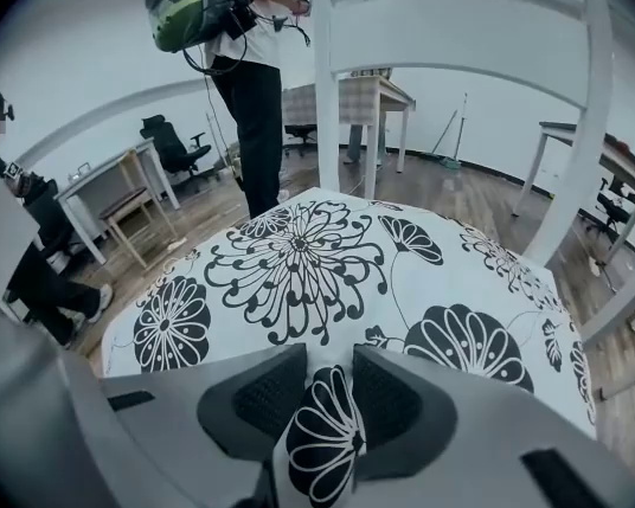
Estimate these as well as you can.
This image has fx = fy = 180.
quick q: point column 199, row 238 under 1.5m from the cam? Yes.
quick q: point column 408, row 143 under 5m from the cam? Yes.
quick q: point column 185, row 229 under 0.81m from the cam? No.
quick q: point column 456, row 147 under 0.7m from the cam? No.
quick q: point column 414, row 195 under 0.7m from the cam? No.
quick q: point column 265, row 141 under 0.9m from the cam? Yes.
